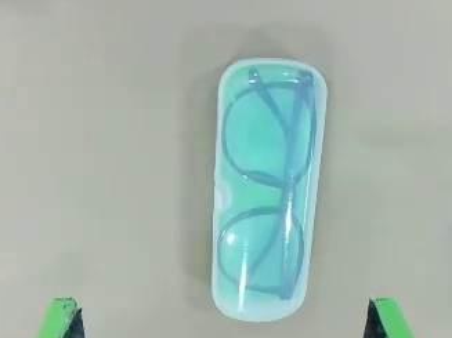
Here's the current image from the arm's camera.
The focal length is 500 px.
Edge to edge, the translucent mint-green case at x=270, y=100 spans six centimetres.
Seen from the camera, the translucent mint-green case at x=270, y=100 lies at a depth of twenty-seven centimetres.
